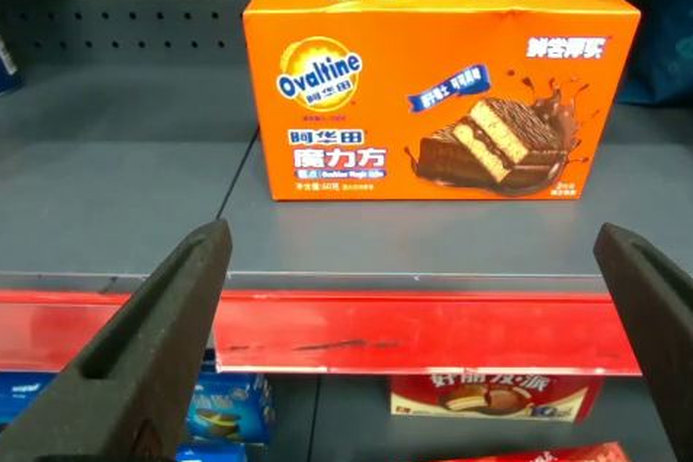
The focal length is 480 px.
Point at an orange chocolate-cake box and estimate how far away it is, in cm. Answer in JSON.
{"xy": [438, 98], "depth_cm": 24.4}
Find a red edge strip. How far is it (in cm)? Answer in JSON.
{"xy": [400, 331], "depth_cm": 23.1}
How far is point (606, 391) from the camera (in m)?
0.64
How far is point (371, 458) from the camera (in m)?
0.57
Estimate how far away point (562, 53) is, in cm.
23.3
